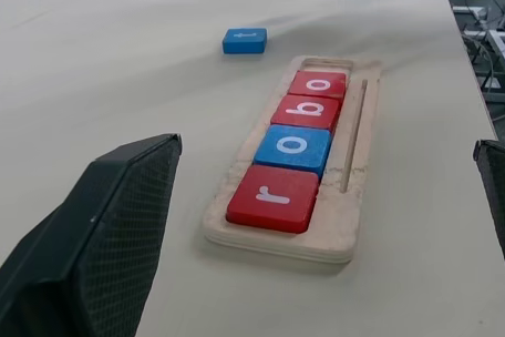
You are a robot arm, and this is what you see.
To grasp the red tile at (274, 197), what opening width is needed? I need it in millimeters. Tell me briefly.
Looks like 30 mm.
What's the range from the camera to the red tile at (274, 197)? I need it in millimeters. Tell me briefly.
Roughly 164 mm.
